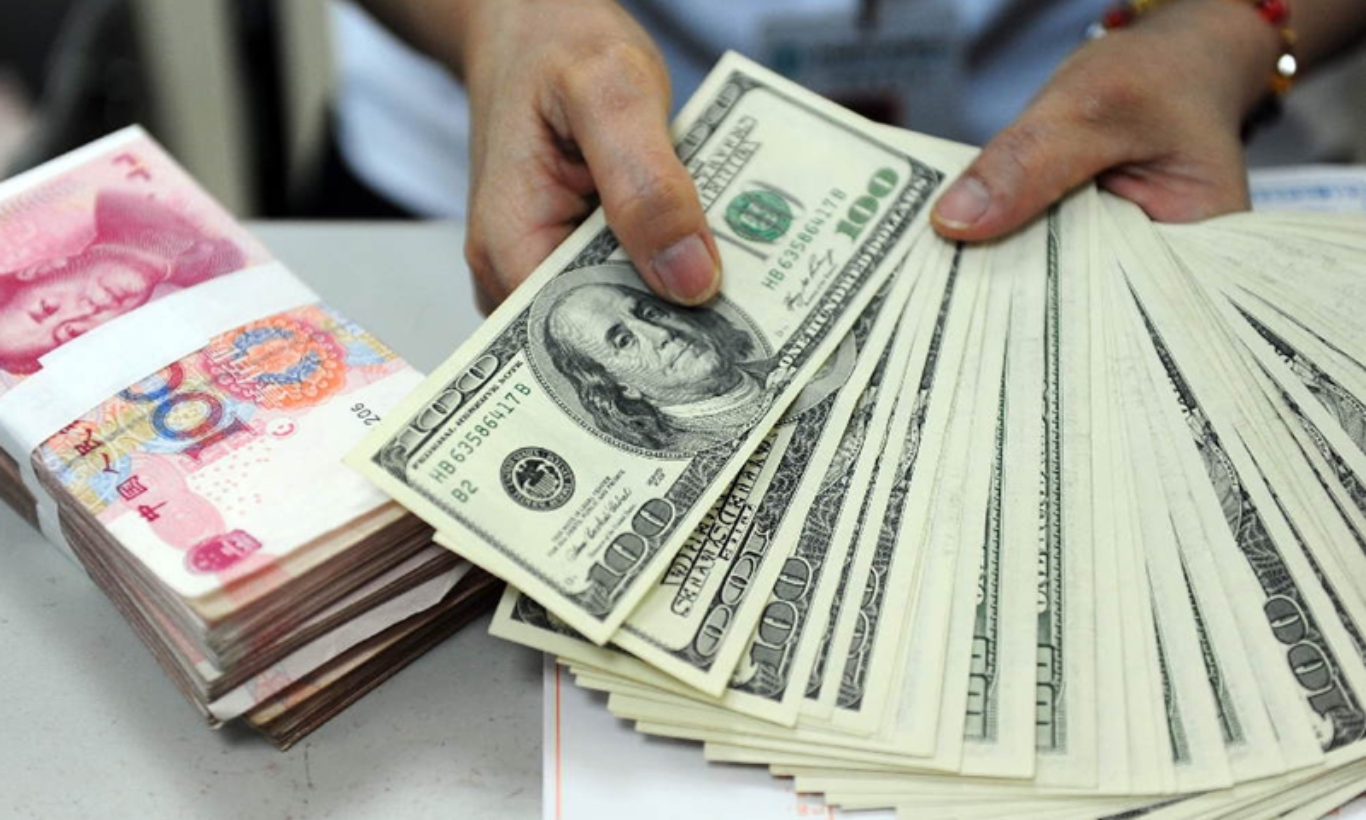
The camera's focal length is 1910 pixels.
### Tell me the distance from the viewpoint to the us one hundred dollar bill @ 642,368.
~0.450 metres

### farther from camera: pixel 1320,573 than pixel 926,253? Yes or no?
no

### i need the depth for pixel 1139,255
~0.487 metres

### How far does the camera sit from pixel 181,427?
~0.427 metres

### How much is the distance from the us one hundred dollar bill @ 642,368 to pixel 926,253?
~0.086 metres

### Estimate how far pixel 1139,255 lies from pixel 1320,573 in the physical scene.
~0.103 metres

